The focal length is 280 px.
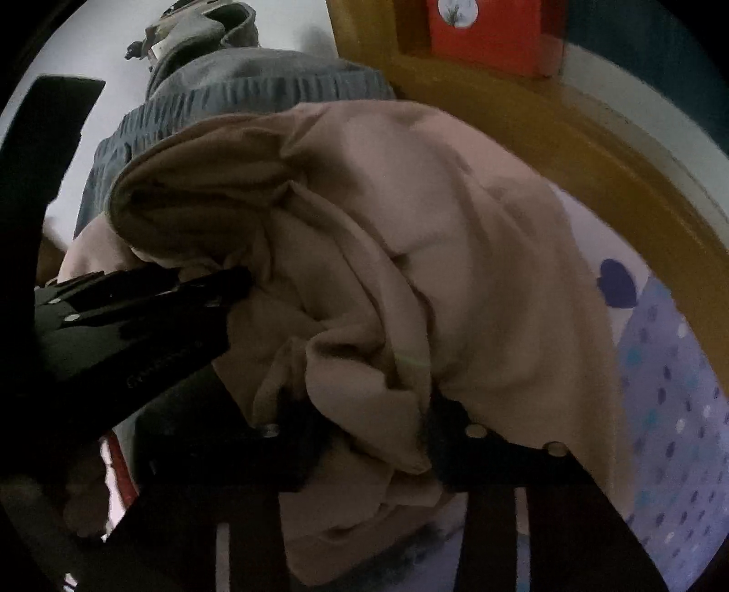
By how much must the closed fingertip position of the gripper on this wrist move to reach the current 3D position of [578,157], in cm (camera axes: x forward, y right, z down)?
(1.5, 15.7, -15.0)

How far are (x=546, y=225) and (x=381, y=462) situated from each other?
12.6 centimetres

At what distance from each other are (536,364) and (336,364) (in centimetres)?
8.0

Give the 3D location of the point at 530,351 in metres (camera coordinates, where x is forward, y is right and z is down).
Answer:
(0.099, 0.065, 0.018)

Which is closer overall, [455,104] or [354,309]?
[354,309]

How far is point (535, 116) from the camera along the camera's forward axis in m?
0.15

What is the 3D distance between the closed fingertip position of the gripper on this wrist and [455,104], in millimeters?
247

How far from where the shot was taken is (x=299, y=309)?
11.8 cm

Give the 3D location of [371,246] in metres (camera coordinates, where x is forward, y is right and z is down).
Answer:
(0.109, 0.001, -0.024)

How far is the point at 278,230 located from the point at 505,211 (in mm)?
104

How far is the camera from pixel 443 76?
185 millimetres

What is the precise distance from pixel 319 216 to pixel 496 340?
0.298 feet

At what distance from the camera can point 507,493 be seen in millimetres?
54

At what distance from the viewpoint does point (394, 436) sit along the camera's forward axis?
0.09 metres

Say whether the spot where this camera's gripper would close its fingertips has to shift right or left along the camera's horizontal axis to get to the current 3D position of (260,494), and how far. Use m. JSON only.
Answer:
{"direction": "left", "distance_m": 0.029}

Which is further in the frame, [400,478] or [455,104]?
[455,104]

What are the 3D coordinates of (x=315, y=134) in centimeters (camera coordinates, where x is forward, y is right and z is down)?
(11.6, -2.6, -8.4)

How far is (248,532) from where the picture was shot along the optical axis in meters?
0.05

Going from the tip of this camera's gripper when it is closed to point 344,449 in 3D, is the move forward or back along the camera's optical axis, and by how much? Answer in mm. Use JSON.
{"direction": "back", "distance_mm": 39}

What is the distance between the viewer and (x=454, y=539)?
0.313 ft

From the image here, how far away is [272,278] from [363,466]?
8.8 cm

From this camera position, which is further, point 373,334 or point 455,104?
point 455,104

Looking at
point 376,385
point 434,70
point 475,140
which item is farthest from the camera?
point 434,70

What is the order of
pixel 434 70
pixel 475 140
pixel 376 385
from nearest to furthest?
pixel 376 385
pixel 475 140
pixel 434 70

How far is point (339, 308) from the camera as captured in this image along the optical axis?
0.11 meters

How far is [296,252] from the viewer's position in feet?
0.39

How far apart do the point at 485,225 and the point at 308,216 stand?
0.08 metres
